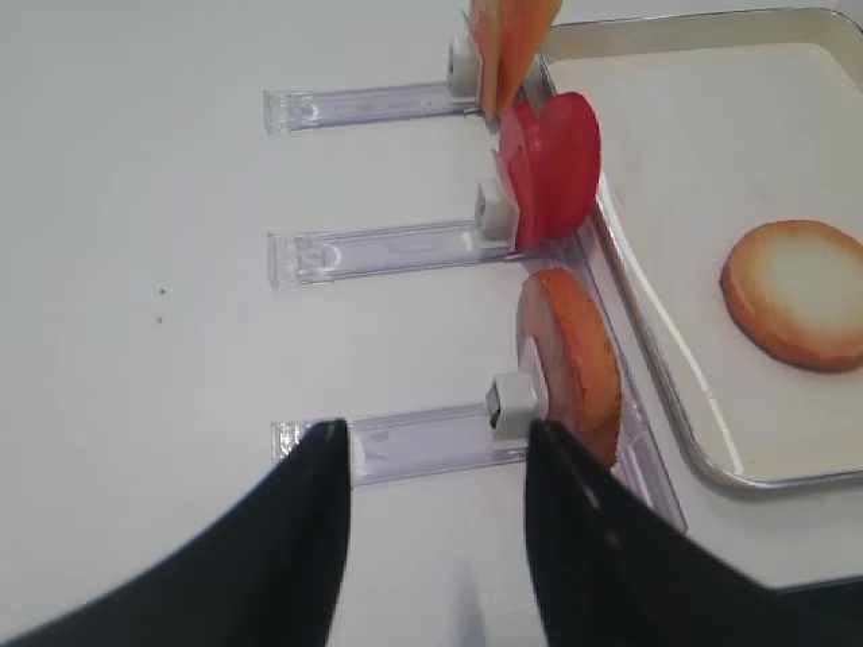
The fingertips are 196 millimetres off the tabletop.
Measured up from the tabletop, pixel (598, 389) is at 92 millimetres.
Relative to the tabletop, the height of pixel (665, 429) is 0 millimetres.
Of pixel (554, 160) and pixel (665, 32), pixel (665, 32) is lower.
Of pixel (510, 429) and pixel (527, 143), pixel (527, 143) is higher.
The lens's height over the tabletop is 310 millimetres.
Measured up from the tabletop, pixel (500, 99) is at 21 millimetres.
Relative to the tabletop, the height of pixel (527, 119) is 80 millimetres.
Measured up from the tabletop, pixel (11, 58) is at 0 millimetres.
